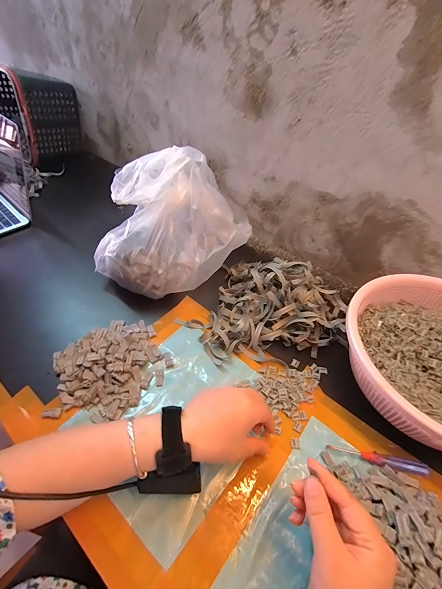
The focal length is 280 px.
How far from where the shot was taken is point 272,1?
43.5 cm

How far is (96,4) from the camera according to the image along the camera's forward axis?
2.206ft

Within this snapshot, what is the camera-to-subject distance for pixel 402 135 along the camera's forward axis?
41.5 centimetres

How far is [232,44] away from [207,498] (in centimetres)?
71.1

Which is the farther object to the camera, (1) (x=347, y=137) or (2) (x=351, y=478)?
(1) (x=347, y=137)

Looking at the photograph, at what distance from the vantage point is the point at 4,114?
114.1 cm

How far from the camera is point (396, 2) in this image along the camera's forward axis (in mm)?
350

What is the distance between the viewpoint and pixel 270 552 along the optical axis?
0.305m

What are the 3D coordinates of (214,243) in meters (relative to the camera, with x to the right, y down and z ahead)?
(-0.012, -0.099, 0.554)

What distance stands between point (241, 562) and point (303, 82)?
2.162ft

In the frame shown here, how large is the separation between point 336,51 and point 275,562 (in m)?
0.660

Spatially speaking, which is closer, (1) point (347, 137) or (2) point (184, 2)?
(1) point (347, 137)

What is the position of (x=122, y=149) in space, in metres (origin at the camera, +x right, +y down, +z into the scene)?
(-0.317, -0.465, 0.907)

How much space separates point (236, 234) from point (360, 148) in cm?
25.1

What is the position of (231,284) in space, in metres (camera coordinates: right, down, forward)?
(0.021, -0.019, 0.574)

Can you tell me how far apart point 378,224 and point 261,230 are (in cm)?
26.1

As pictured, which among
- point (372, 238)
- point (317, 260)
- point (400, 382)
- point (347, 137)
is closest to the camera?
point (400, 382)

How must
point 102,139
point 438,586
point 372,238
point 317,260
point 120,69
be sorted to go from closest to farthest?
point 438,586, point 372,238, point 317,260, point 120,69, point 102,139

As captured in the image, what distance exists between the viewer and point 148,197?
519mm

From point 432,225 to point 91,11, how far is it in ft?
2.998

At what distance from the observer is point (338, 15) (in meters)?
0.393

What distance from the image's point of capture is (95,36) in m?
0.736

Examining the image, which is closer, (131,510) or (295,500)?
(295,500)
